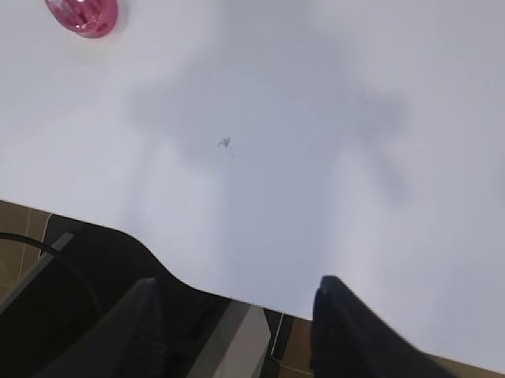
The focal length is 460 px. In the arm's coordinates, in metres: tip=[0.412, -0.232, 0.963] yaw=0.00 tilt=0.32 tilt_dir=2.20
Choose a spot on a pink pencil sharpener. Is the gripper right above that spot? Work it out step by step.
Pink pencil sharpener: pixel (85, 8)
Where the gripper would land: (281, 187)
Error right in the image ≈ -0.118 m
Error up in the image ≈ 0.107 m
Image right, in the arm's axes = (cos(yaw), sin(yaw)) = (cos(0.00), sin(0.00)) = (1.000, 0.000)
Image up, in the arm's axes = (-sin(yaw), cos(yaw)) = (0.000, 1.000)
Move = error right × image right + error up × image up = -0.118 × (1.000, 0.000) + 0.107 × (0.000, 1.000) = (-0.118, 0.107) m
Target = tip + move = (0.412, -0.232) + (-0.118, 0.107) = (0.294, -0.125) m
Distance to move = √((-0.118)² + 0.107²) = 0.159 m
Lined up (within 0.02 m)? 0.159 ≥ 0.02, so no
